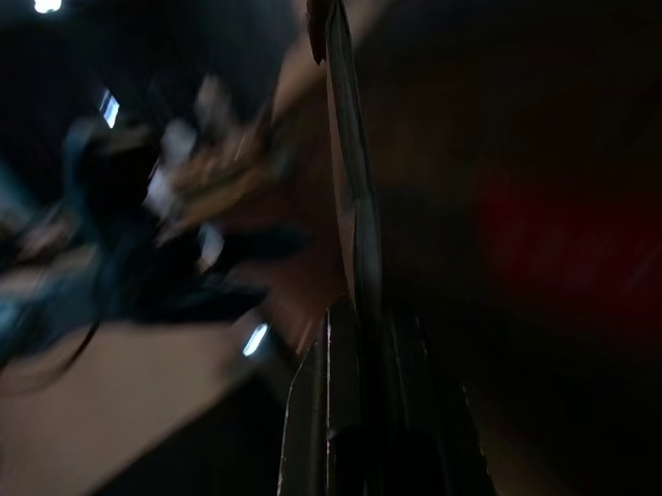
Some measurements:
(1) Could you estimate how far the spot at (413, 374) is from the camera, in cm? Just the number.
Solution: 7.3
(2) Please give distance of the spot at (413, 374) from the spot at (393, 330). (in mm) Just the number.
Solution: 11
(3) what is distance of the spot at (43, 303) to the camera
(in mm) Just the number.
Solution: 295
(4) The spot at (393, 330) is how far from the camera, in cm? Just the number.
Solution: 8.2
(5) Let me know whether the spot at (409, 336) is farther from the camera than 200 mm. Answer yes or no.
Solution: no
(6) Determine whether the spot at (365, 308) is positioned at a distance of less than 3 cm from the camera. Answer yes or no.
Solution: no
